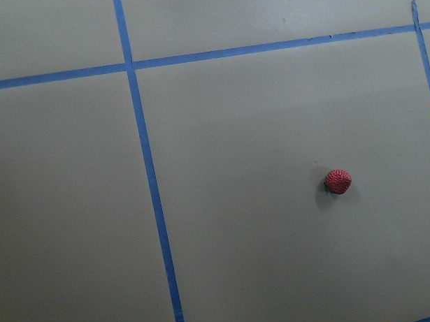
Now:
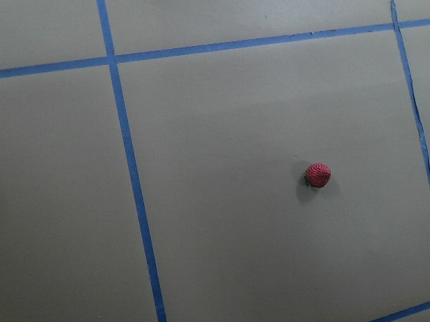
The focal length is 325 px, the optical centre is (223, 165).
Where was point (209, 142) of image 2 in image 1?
[227, 148]
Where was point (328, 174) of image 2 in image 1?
[349, 180]
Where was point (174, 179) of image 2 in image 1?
[192, 186]
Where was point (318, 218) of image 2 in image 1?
[337, 225]
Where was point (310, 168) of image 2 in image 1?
[330, 174]
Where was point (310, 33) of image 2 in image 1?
[329, 36]
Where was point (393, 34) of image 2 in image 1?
[414, 36]
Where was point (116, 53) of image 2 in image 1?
[134, 59]
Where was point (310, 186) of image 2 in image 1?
[329, 193]
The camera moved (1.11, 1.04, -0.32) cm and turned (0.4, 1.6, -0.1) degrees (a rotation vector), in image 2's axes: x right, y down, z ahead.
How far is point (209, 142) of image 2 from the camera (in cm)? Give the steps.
Match in image 1: (227, 148)
Lens distortion: small
Corrected for the turn = (227, 148) rotated by (-0.4, -1.6, 0.1) degrees = (218, 150)
Disparity in x = 218 - 209 = 9 px, too small to triangulate
Depth by eye: about 40.4 cm
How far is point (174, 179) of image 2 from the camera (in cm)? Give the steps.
Match in image 1: (192, 186)
Lens distortion: small
Corrected for the turn = (192, 186) rotated by (-0.4, -1.6, 0.1) degrees = (183, 188)
Disparity in x = 183 - 174 = 9 px, too small to triangulate
Depth by eye: about 39.3 cm
